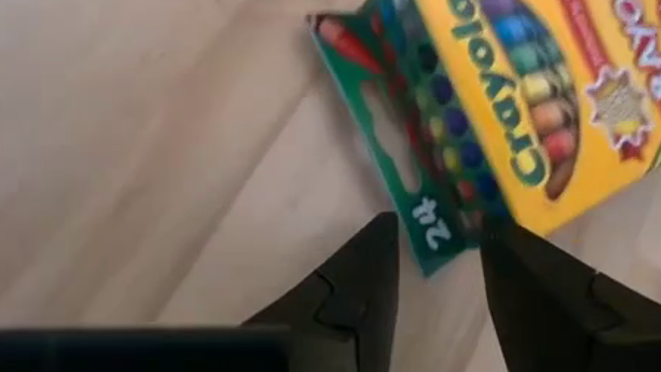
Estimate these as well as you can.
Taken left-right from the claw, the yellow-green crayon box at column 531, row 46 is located 2.2cm to the right.
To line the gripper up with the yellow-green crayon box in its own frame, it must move 4.0cm up.
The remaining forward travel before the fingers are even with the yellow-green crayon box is 2.2cm.
